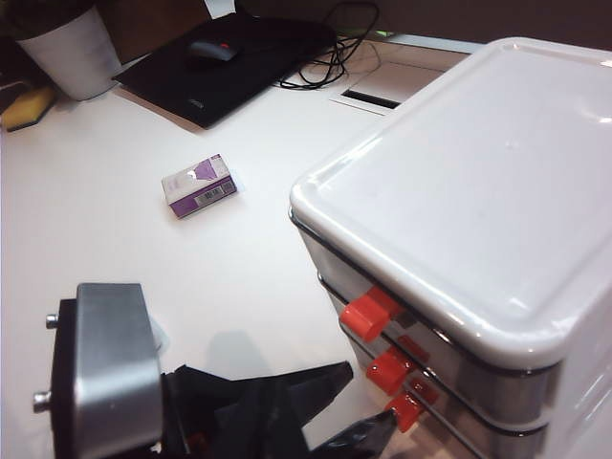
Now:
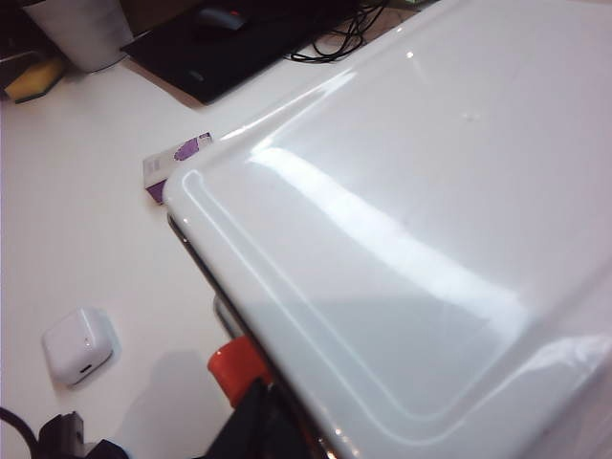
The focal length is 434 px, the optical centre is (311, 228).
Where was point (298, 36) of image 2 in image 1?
[286, 66]
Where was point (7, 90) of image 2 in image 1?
[1, 119]
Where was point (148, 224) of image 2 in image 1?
[172, 235]
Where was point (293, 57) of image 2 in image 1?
[282, 85]
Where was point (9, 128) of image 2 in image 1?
[6, 156]
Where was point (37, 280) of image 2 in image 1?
[73, 291]
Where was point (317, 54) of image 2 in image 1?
[305, 82]
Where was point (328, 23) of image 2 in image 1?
[310, 54]
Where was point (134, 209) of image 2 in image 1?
[155, 224]
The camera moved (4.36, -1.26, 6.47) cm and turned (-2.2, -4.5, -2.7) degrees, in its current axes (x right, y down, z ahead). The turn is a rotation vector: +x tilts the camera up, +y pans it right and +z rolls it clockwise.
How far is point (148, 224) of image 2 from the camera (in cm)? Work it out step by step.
Same point in image 1: (172, 235)
Lens distortion: small
With the camera's turn undone = (172, 235) rotated by (2.2, 4.5, 2.7) degrees = (209, 213)
Disparity in x = 209 - 148 = 61 px
Pixels from centre = 209 - 311 = -102 px
Depth = (focal length * move right - pixels from centre * move ahead) / disparity = (434 * 4.36 - (-102) * 6.47) / 61 = (1892.24 - (-659.94)) / 61 = 2552.18 / 61 = 41.8 cm
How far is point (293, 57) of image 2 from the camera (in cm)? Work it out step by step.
Same point in image 1: (282, 85)
Lens distortion: small
With the camera's turn undone = (282, 85) rotated by (2.2, 4.5, 2.7) degrees = (323, 66)
Disparity in x = 323 - 293 = 30 px
Pixels from centre = 323 - 311 = 12 px
Depth = (focal length * move right - pixels from centre * move ahead) / disparity = (434 * 4.36 - 12 * 6.47) / 30 = (1892.24 - 77.64) / 30 = 1814.6 / 30 = 60.5 cm
